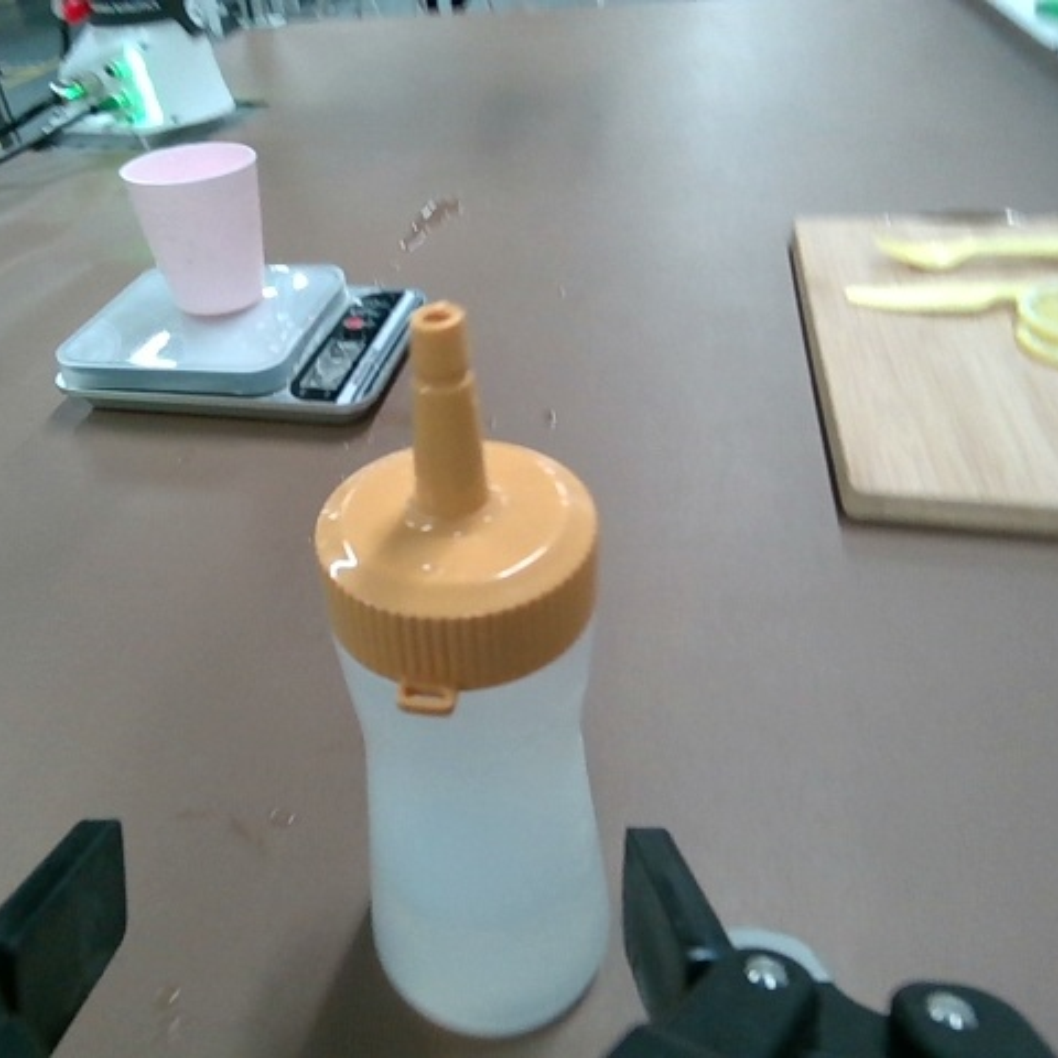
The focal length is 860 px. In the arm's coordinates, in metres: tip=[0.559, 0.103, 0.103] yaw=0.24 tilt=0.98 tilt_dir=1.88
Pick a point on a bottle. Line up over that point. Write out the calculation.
Bottle: at (477, 750)
Going straight down, the gripper lands at: (427, 1005)
Gap right in the image ≈ 0.020 m
Gap up in the image ≈ 0.005 m
Image right, in the arm's axes = (cos(yaw), sin(yaw)) = (cos(0.24), sin(0.24)) = (0.971, 0.238)
Image up, in the arm's axes = (-sin(yaw), cos(yaw)) = (-0.238, 0.971)
Move = gap right · image right + gap up · image up = 0.020 · (0.971, 0.238) + 0.005 · (-0.238, 0.971) = (0.018, 0.010) m
New position = tip + move = (0.559, 0.103) + (0.018, 0.010) = (0.577, 0.113) m
Distance to move = √(0.018² + 0.010²) = 0.021 m
Already lined up (within 0.02 m)? 0.021 ≥ 0.02, so no
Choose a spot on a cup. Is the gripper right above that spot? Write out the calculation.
Cup: at (195, 219)
Going straight down, the gripper lands at: (427, 1005)
Gap right in the image ≈ -0.120 m
Gap up in the image ≈ 0.381 m
Image right, in the arm's axes = (cos(yaw), sin(yaw)) = (cos(0.24), sin(0.24)) = (0.971, 0.238)
Image up, in the arm's axes = (-sin(yaw), cos(yaw)) = (-0.238, 0.971)
Move = gap right · image right + gap up · image up = -0.120 · (0.971, 0.238) + 0.381 · (-0.238, 0.971) = (-0.207, 0.341) m
New position = tip + move = (0.559, 0.103) + (-0.207, 0.341) = (0.352, 0.444) m
Distance to move = √((-0.207)² + 0.341²) = 0.399 m
Lined up (within 0.02 m)? 0.399 ≥ 0.02, so no
